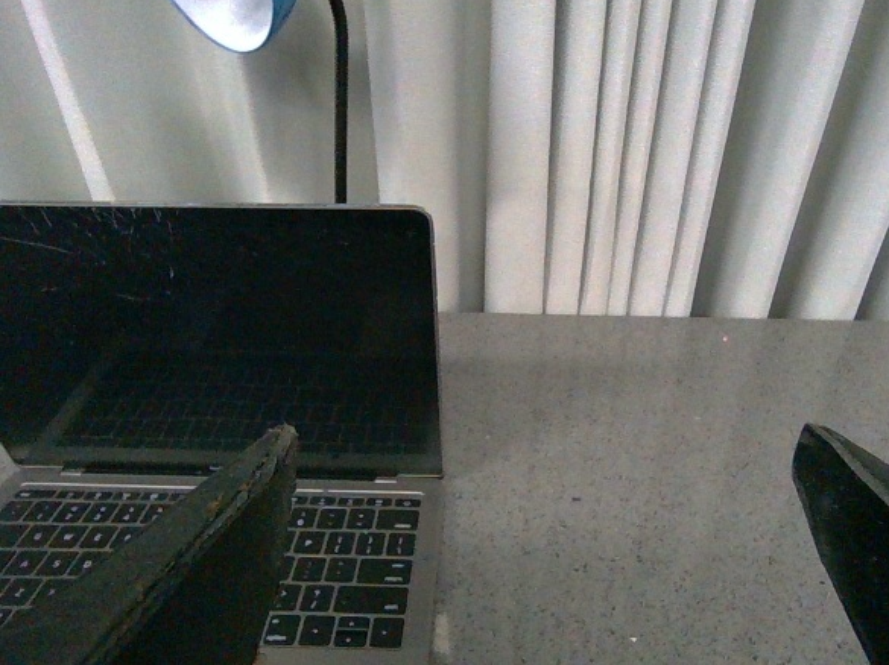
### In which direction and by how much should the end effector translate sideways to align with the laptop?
About 22.7 cm to the left.

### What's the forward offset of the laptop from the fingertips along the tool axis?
Around 21.9 cm forward.

